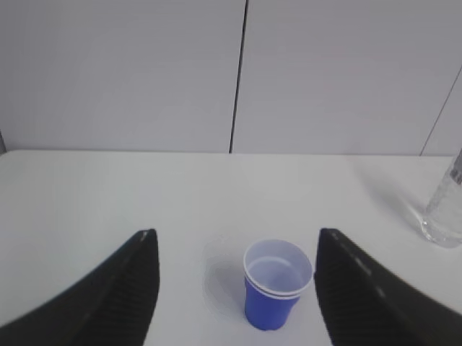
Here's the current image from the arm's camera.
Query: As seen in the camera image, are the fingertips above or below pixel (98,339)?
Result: Above.
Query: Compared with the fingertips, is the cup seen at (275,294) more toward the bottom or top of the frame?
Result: Bottom.
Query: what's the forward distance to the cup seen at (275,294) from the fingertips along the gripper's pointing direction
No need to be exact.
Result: 17 centimetres.
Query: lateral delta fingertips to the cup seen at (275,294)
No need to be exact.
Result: Right 4 centimetres.
